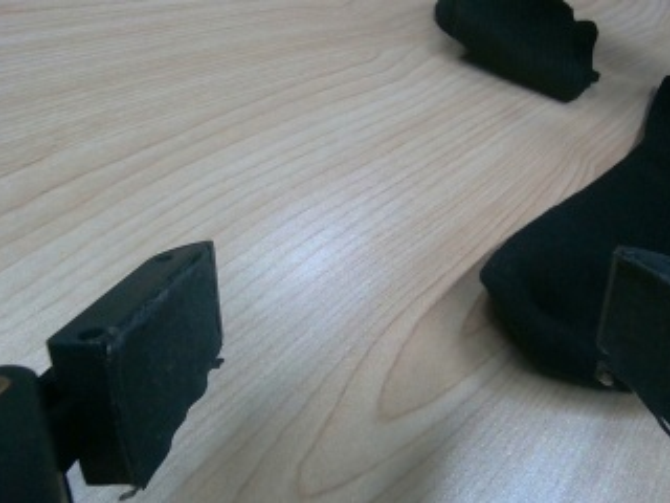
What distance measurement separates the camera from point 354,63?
0.23 metres

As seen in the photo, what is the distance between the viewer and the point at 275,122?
18.9 cm

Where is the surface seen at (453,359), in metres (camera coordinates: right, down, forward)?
(0.036, 0.032, 0.134)

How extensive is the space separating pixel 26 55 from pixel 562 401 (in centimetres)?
23.2

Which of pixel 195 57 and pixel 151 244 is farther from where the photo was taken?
pixel 195 57

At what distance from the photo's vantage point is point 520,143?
21.3cm

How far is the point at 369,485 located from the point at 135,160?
128 millimetres

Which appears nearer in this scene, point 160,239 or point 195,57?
point 160,239

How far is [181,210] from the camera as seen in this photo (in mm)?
152

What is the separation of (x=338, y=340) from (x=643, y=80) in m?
0.30

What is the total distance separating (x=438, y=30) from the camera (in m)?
0.27

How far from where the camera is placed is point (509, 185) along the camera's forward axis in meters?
0.19

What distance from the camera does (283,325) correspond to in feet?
0.43

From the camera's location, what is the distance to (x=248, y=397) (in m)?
0.12

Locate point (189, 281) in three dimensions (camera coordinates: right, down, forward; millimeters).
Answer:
(-26, 6, 84)

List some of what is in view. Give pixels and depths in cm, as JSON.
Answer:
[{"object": "flat black sock", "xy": [660, 221], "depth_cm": 19.0}]

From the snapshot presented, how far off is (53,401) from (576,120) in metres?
0.26
